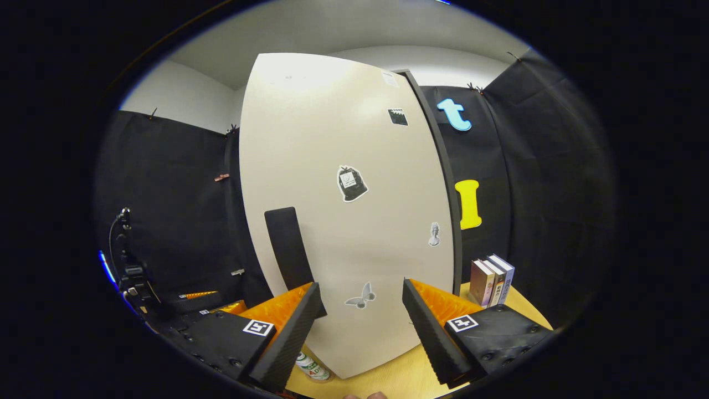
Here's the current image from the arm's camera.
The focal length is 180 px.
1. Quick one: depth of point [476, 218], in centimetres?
The camera is 88.6 centimetres from point [476, 218].
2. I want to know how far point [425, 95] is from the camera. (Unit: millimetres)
Around 897 millimetres.
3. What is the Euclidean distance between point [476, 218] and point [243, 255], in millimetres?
1370 millimetres
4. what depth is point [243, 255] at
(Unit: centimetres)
The depth is 81.5 centimetres.
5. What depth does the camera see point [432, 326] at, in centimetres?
6.9 centimetres, roughly.
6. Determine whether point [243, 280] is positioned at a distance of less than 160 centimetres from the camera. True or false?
True
